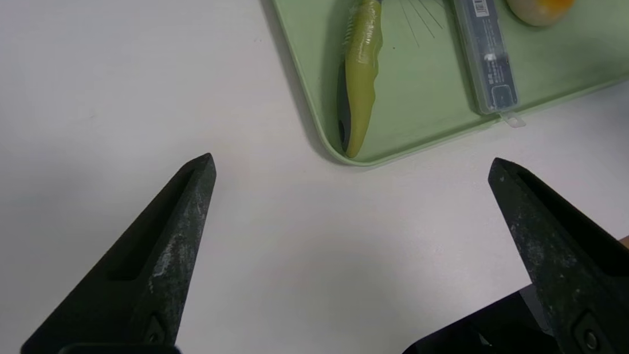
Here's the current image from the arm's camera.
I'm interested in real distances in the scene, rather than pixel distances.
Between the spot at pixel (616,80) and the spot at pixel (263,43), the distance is 33cm.
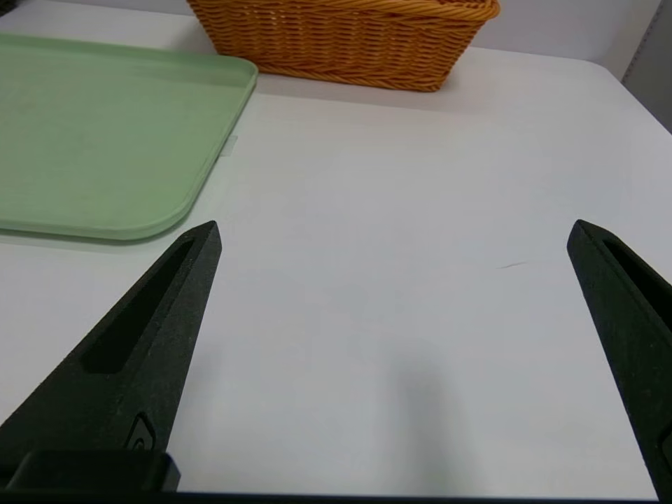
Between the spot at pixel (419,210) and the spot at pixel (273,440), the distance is 18cm.
